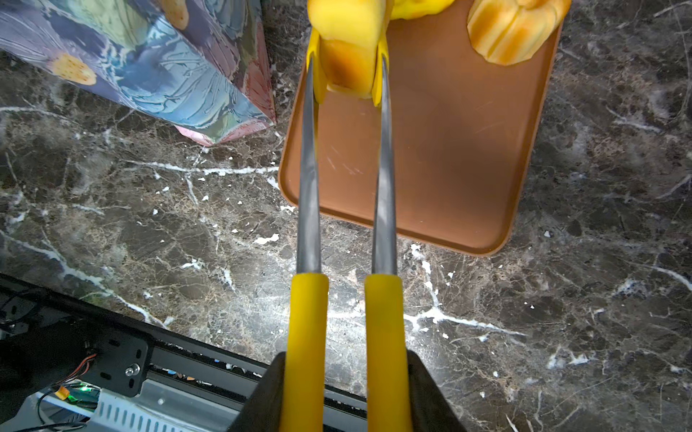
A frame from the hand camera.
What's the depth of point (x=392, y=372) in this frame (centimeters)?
6.8 centimeters
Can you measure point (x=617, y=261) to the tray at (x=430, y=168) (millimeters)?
226 millimeters
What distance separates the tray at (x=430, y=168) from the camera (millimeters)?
282 millimeters
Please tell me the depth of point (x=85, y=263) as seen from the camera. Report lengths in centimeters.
31.7 centimeters
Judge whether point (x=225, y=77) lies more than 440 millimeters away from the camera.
no
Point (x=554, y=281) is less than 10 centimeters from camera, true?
no
